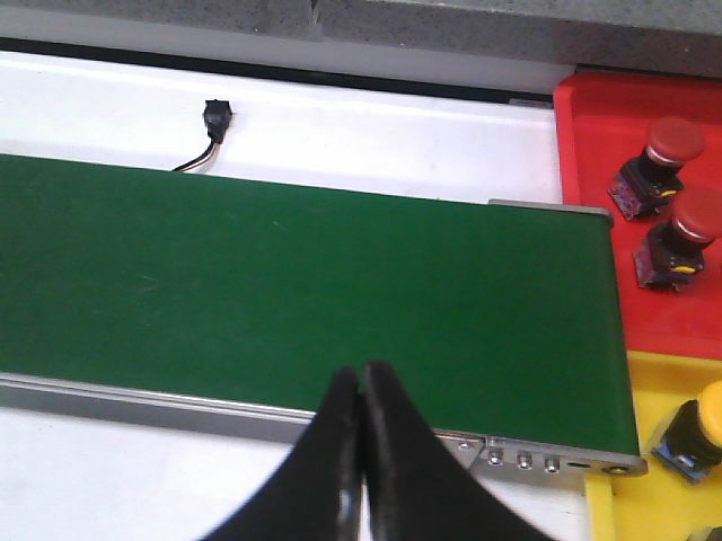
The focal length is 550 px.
(1) Current distance from fingertips to the yellow plastic tray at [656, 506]? I need it in inches.
Solution: 11.5
(2) How big is the gap between the gripper tips and the yellow button at [711, 397]? I need it in inches.
Solution: 9.8
